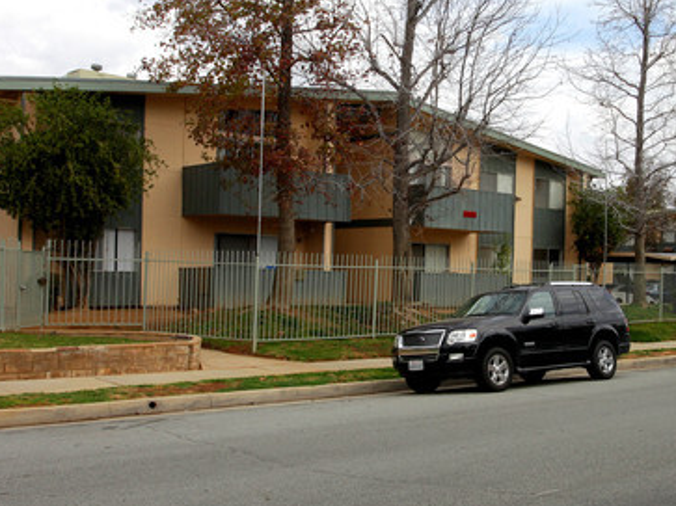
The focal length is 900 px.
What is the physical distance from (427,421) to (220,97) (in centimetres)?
1186

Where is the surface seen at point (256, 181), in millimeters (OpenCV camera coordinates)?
(-2228, -1970, 24648)

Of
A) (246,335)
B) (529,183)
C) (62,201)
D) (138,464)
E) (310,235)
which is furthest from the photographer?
(529,183)

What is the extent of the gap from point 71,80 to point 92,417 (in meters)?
14.6

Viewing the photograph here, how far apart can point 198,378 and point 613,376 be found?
766 cm

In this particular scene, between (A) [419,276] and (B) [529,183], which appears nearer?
(A) [419,276]

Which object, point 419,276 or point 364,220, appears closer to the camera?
point 419,276

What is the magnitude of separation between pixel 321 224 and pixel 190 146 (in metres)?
5.40

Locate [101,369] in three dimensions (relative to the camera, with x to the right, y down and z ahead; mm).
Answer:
(-3715, 1824, 14477)

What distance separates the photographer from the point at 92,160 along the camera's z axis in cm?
2226

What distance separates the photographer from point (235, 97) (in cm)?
2122

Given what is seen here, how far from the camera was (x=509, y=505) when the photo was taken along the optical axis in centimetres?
680

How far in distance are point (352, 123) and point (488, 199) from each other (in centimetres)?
1217

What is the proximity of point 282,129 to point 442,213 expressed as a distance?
11366mm

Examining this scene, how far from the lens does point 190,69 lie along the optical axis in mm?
20578

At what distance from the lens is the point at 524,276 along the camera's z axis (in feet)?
72.8

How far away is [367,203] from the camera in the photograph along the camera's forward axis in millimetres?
30416

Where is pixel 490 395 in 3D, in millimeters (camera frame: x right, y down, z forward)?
(2340, 2174, 13734)

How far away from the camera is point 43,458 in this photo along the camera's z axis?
29.0 ft

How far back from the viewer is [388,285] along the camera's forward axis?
20155mm

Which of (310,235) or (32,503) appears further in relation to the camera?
(310,235)

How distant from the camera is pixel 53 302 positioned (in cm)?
2119

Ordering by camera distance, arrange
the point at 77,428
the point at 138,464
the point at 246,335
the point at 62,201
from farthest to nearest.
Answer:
1. the point at 62,201
2. the point at 246,335
3. the point at 77,428
4. the point at 138,464
